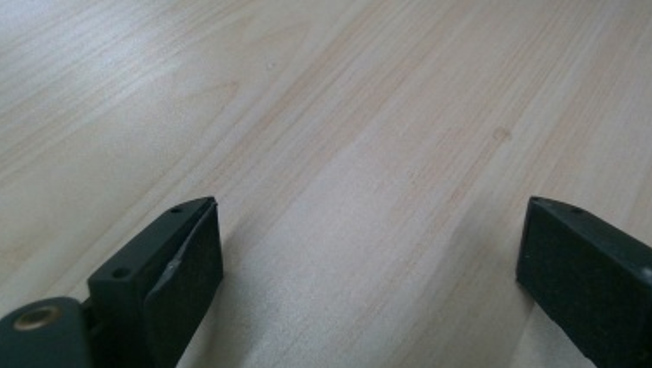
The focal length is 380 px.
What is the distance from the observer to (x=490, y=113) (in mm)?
131

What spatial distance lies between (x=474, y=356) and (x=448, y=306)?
0.044ft

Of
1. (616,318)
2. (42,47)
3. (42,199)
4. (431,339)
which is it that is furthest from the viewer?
(42,47)

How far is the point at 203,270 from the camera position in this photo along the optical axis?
3.17 inches

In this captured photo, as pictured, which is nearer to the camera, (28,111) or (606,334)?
(606,334)

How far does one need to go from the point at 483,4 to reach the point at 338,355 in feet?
0.499

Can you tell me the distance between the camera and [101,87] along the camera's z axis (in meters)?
0.139

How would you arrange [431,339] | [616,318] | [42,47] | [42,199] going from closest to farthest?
[616,318], [431,339], [42,199], [42,47]

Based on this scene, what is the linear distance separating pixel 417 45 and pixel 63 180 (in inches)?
5.28

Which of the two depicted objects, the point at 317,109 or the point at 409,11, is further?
the point at 409,11

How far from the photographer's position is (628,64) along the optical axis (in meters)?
0.141

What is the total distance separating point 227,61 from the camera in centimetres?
14.5

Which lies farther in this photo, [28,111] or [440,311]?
[28,111]

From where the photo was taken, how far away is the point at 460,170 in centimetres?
12.0

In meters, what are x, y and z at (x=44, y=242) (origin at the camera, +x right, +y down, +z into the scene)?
(-0.082, 0.017, 0.110)

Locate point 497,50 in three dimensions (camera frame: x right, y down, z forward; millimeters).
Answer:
(67, -52, 146)

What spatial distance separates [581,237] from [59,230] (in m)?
0.134

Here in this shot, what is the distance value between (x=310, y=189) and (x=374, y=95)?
0.145 ft

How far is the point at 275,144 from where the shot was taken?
0.126 m

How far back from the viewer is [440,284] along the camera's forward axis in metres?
0.102

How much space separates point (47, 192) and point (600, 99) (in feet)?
0.621

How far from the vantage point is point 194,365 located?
93 mm

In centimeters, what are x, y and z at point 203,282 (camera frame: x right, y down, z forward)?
(-2.6, 2.1, 8.0)
